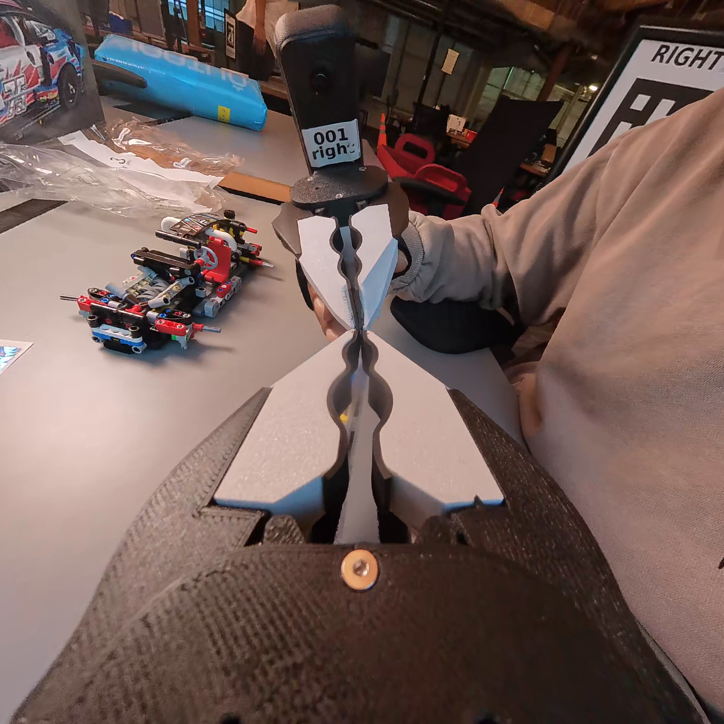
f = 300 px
distance from camera to the spot at (26,324) - 9.9 inches
the spot at (714,106) range from camera - 9.1 inches
measured distance the spot at (376,430) to the half-built lego car chassis located at (167,285) - 9.4 inches
shallower of the blue bag located at (175,93) and the half-built lego car chassis located at (167,285) - the half-built lego car chassis
spatial distance the spot at (604,378) to the blue bag located at (175,93) - 44.5 inches
